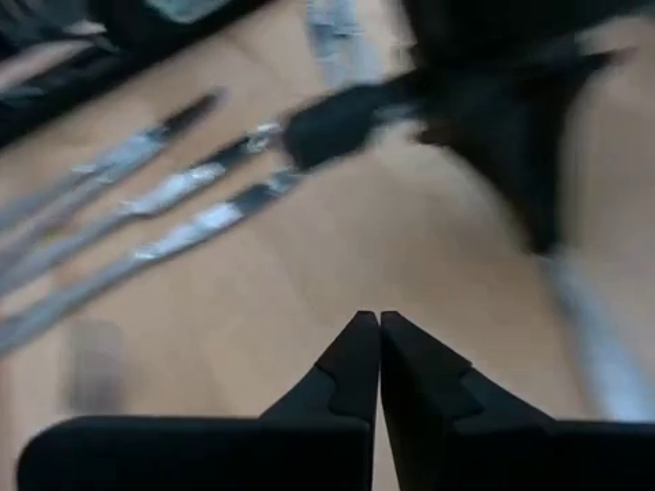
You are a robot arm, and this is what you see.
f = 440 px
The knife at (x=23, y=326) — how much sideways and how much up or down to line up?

Left by 190 mm, down by 75 mm

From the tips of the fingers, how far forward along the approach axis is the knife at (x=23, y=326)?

123 mm

